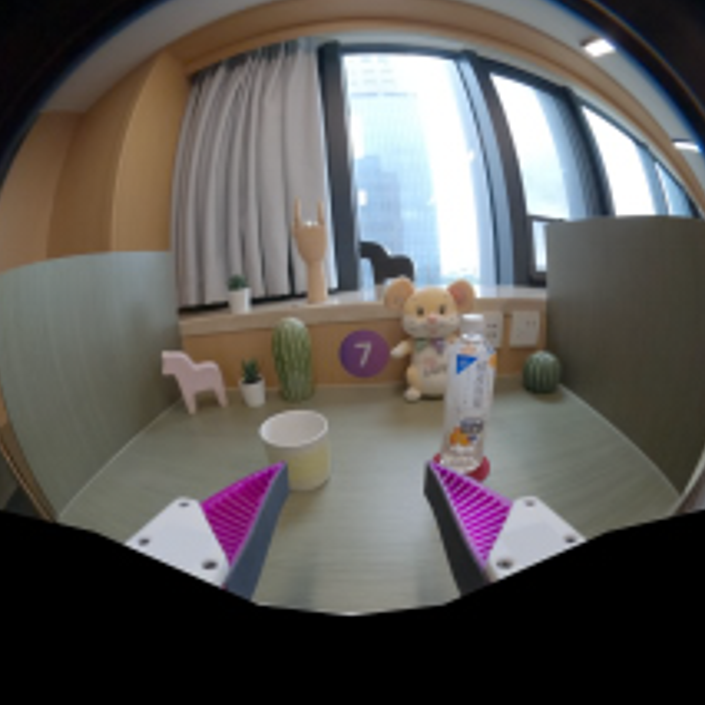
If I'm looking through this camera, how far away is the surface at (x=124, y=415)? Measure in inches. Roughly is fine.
The camera is 18 in from the surface at (x=124, y=415).

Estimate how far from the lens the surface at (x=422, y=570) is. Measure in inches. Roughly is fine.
About 9 in from the camera.

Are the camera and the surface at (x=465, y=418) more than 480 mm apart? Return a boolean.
False

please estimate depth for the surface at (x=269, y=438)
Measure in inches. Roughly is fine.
15 in.

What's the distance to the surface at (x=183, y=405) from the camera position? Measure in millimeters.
About 651 mm.

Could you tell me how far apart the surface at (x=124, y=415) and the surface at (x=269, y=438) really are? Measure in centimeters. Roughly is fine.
Approximately 38 cm.

